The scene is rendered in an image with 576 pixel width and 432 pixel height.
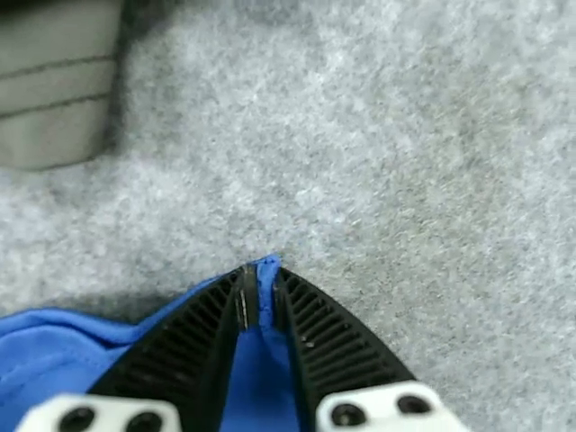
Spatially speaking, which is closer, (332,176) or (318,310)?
(318,310)

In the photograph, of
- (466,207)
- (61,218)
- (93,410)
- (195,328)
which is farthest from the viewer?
(466,207)

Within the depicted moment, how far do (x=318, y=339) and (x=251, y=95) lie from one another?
0.074 metres

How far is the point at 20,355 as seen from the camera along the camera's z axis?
0.115m

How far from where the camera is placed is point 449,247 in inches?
5.75

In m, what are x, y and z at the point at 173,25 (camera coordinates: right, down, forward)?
(-0.030, -0.053, 0.117)

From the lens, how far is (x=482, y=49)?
0.432 ft

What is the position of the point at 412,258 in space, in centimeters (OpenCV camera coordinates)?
(4.8, 1.7, 14.5)

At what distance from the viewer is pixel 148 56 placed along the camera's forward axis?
0.388ft

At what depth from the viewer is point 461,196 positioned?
142mm

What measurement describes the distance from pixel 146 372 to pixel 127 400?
1.1cm

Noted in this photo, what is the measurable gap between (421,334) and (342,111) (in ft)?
0.287

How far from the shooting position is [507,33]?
5.18 inches

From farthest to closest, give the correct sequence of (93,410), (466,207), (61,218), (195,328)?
1. (466,207)
2. (61,218)
3. (195,328)
4. (93,410)

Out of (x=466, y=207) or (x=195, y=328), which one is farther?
(x=466, y=207)

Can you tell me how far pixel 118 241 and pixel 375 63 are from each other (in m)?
0.098

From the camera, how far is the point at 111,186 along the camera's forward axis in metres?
0.125

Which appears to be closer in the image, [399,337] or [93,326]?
[93,326]

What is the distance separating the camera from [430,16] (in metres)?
0.127

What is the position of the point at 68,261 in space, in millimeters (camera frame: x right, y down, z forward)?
(-64, 16, 126)

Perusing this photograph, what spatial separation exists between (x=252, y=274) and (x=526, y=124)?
0.346 feet

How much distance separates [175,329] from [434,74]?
0.109m

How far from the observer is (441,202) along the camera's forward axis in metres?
0.142
